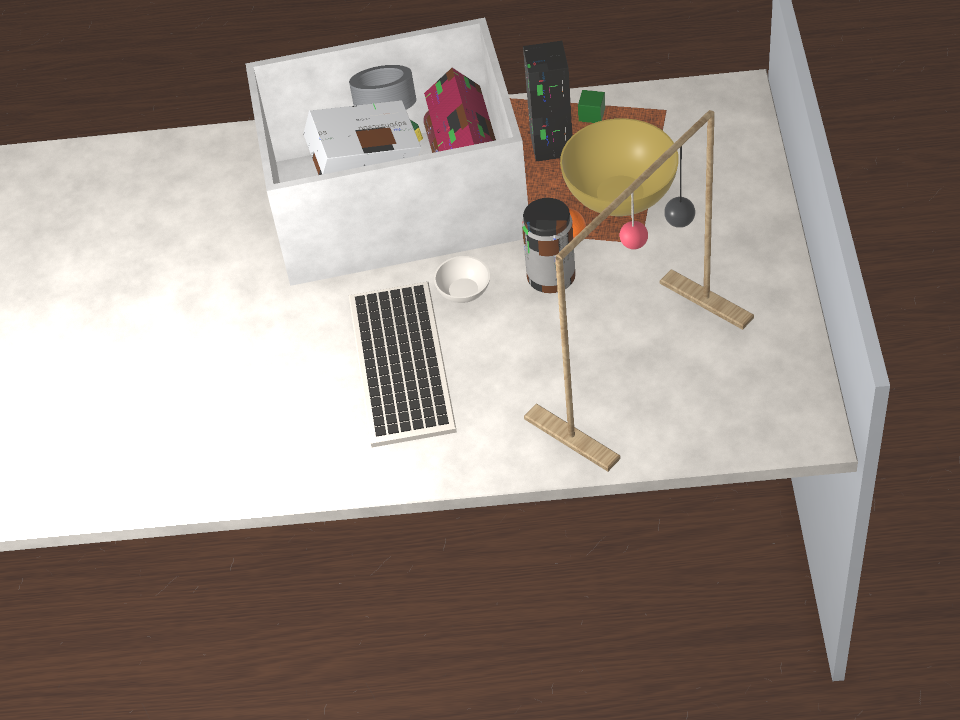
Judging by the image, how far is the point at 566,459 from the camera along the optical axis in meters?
2.638

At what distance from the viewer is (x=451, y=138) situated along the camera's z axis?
2870 mm

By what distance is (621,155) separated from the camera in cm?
299.3

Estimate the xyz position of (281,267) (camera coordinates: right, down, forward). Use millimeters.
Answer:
(-325, -152, 2927)

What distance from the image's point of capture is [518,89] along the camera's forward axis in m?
4.088

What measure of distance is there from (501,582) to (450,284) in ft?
2.186

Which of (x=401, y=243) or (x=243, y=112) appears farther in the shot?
(x=243, y=112)

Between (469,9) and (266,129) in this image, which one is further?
(469,9)

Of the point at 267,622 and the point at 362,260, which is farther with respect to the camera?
the point at 267,622

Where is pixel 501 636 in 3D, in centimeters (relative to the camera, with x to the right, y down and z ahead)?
(3.8, 49.4, 319.4)

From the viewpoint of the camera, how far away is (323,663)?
3.189 meters

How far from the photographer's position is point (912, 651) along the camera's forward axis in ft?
10.198

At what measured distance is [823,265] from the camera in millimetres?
2771

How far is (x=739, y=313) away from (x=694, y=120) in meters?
0.449

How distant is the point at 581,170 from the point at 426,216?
0.301m

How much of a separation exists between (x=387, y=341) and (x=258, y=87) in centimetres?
50.1

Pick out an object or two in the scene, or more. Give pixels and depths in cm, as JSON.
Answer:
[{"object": "cube", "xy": [591, 106], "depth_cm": 304.9}, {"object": "bowl", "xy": [462, 279], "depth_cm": 287.3}]

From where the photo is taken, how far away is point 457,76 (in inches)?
115.67
